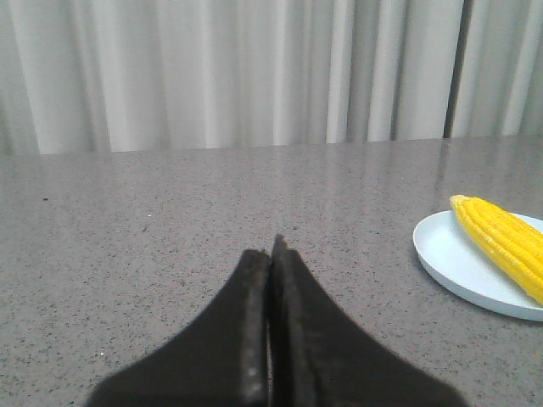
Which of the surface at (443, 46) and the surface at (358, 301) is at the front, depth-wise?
The surface at (358, 301).

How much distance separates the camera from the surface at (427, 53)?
Around 79.0 cm.

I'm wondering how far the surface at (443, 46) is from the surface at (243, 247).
Around 57.0 cm.

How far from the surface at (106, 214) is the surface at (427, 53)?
Around 63.3 cm.

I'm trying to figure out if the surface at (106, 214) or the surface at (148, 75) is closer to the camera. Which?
The surface at (106, 214).

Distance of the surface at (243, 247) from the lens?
Around 46.5 cm.

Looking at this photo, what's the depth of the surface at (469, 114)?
Around 85.0 cm.

